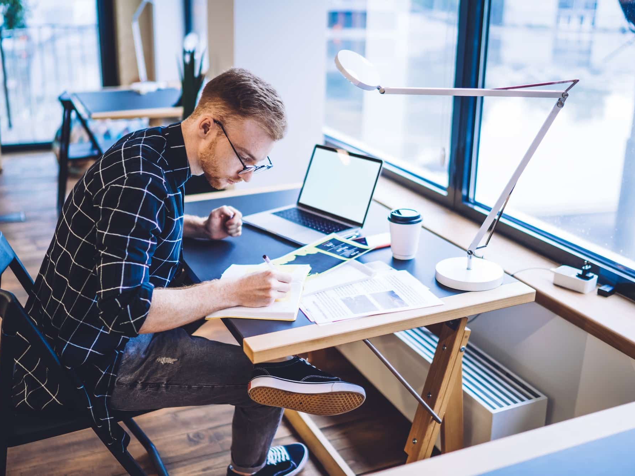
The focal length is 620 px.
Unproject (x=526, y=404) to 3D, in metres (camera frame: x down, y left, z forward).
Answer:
(0.48, -0.60, 1.79)

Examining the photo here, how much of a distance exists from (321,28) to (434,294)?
1924 millimetres

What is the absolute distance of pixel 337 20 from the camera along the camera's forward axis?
11.3 feet

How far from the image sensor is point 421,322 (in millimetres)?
1434

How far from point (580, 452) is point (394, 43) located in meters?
2.40

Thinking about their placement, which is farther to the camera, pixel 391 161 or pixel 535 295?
pixel 391 161

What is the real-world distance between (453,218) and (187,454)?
4.25ft

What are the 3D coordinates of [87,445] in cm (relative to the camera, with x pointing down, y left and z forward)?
(69, 76, 204)

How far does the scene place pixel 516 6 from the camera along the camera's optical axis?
216 cm

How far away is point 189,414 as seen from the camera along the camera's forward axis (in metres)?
2.22

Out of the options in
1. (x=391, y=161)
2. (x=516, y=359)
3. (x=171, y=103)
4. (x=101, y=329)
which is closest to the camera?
(x=101, y=329)

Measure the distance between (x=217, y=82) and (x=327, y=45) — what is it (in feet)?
7.02

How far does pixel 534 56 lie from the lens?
83.4 inches

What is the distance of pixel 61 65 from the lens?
571 cm

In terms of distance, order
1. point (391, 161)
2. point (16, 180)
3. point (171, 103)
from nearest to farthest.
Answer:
point (391, 161)
point (171, 103)
point (16, 180)

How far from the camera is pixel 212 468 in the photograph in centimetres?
195

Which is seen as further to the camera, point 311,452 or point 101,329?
point 311,452

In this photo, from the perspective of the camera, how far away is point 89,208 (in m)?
1.40

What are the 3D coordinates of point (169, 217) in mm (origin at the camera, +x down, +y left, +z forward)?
(-50, 352, 1465)

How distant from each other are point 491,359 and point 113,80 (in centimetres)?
503

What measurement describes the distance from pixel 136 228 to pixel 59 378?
0.39 meters

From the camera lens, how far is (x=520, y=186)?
2.23m

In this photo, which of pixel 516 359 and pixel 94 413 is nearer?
pixel 94 413
